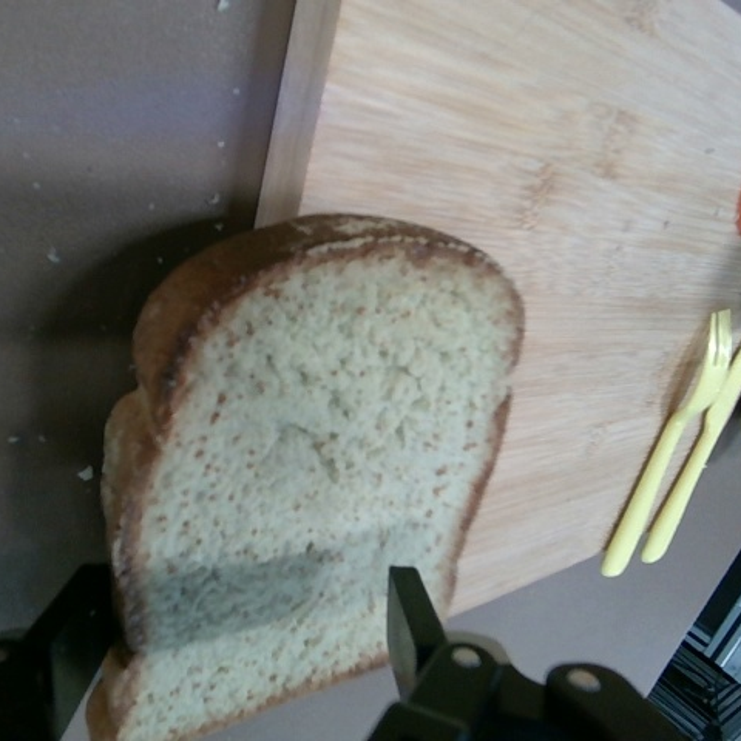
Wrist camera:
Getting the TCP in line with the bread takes 1 centimeter to the right and 5 centimeters up.
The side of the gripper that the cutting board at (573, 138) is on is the right.
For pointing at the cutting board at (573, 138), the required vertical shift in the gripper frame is up.
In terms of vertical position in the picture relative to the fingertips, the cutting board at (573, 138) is further up.
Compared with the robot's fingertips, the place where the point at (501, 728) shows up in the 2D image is lower.
